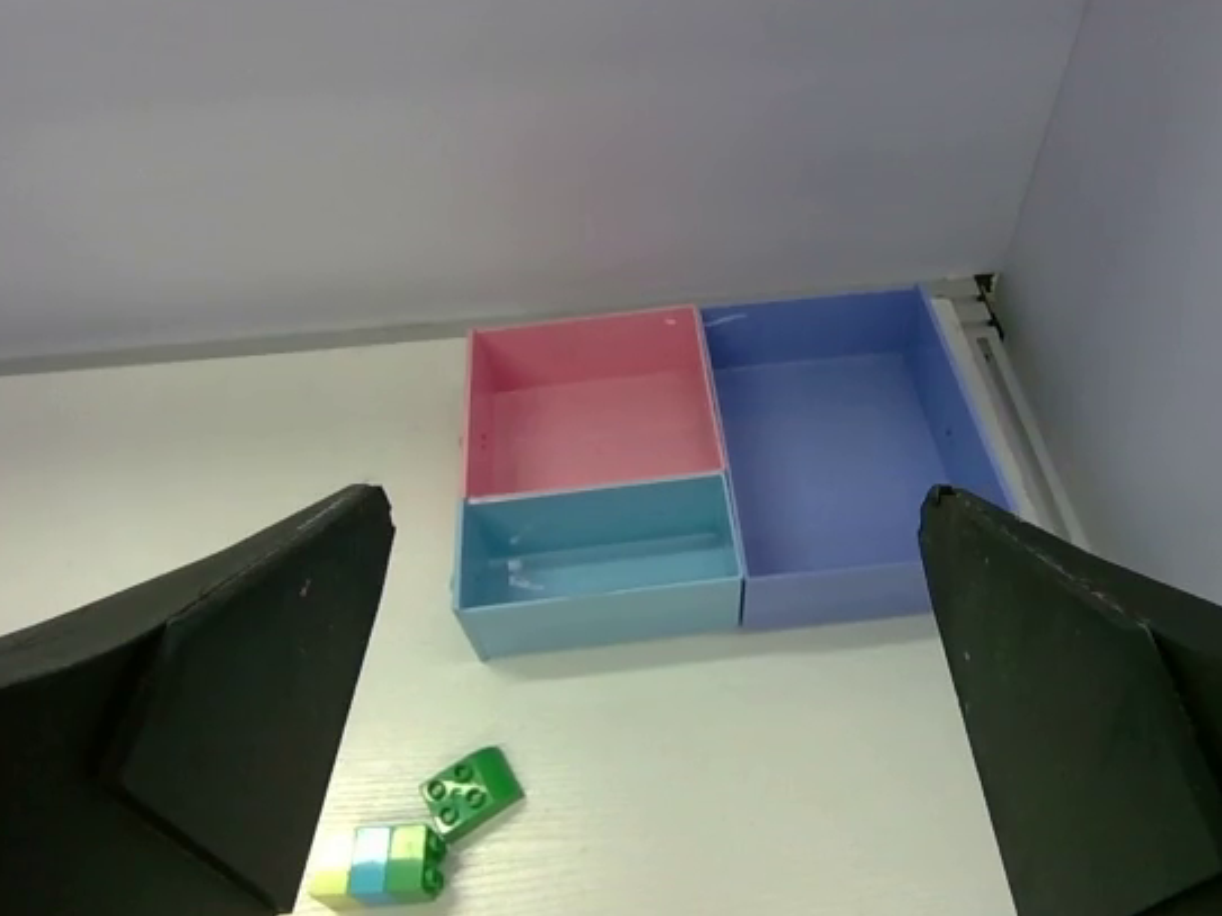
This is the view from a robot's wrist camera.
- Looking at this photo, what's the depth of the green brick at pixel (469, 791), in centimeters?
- Roughly 48.6 cm from the viewpoint.
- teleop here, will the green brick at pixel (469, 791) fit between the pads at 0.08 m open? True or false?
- True.
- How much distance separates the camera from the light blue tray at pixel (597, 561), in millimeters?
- Somewhere near 591 mm.
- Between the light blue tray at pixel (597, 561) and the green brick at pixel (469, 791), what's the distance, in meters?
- Around 0.163 m, point to point.
